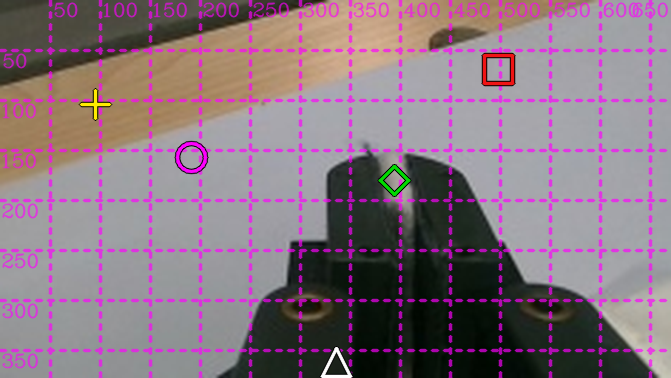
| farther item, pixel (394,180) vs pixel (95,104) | Pixel (95,104). |
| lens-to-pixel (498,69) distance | 341 mm. |
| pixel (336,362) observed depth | 64 mm. |
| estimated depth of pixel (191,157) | 287 mm. |
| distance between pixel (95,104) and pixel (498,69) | 224 mm. |
